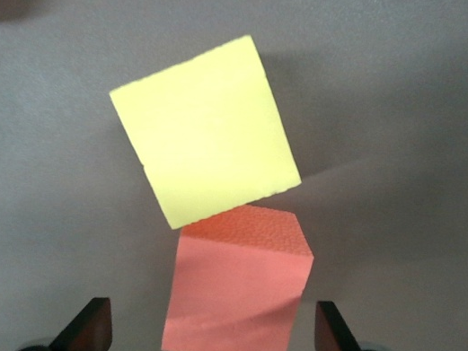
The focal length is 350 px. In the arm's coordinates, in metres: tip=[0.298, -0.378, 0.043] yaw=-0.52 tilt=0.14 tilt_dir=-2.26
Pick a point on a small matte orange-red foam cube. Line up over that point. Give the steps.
Small matte orange-red foam cube: pixel (238, 292)
Where the gripper would land: (213, 318)
Offset right in the image: about 0.012 m
Offset up in the image: about 0.017 m
Image right, in the arm's axes = (cos(yaw), sin(yaw)) = (cos(-0.52), sin(-0.52)) = (0.868, -0.497)
Image up, in the arm's axes = (-sin(yaw), cos(yaw)) = (0.497, 0.868)
Move = offset right * image right + offset up * image up = 0.012 * (0.868, -0.497) + 0.017 * (0.497, 0.868) = (0.019, 0.009) m
New position = tip + move = (0.298, -0.378) + (0.019, 0.009) = (0.317, -0.369) m
Length of the move = sqrt(0.019^2 + 0.009^2) = 0.021 m
Lined up before the move (within 0.02 m)? 0.021 >= 0.02, so no
